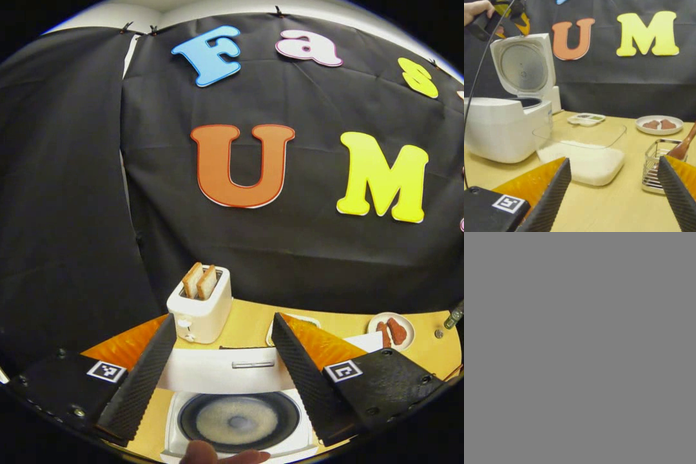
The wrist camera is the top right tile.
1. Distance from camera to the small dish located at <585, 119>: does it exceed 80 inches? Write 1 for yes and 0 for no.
0
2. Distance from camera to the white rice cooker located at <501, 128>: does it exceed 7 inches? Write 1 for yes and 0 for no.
1
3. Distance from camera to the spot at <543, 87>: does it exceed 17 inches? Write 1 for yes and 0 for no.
1
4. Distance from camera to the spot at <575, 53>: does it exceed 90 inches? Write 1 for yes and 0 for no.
0
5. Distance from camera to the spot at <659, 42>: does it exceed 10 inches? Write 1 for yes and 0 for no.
1
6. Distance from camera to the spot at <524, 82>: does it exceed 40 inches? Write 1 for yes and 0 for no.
0
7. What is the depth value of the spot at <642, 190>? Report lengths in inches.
12.3 inches
